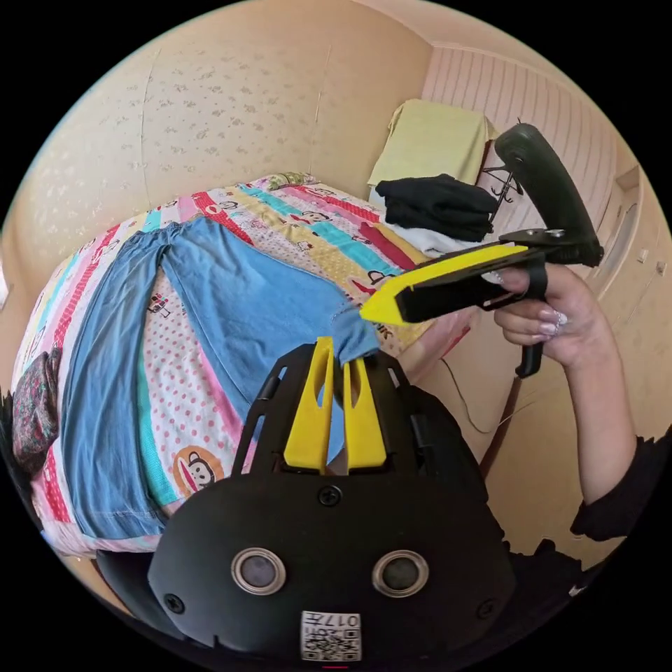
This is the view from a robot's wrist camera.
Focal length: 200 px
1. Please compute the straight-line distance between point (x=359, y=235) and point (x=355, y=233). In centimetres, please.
I'd say 1.9 centimetres.
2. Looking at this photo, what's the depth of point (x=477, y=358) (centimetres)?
Its depth is about 131.9 centimetres.
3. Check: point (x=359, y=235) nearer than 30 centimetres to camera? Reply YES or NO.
NO.
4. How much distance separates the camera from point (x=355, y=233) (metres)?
Depth: 0.662 metres.
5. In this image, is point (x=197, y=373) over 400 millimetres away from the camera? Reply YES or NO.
NO.
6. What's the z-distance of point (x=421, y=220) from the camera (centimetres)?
The camera is 43.5 centimetres from point (x=421, y=220).
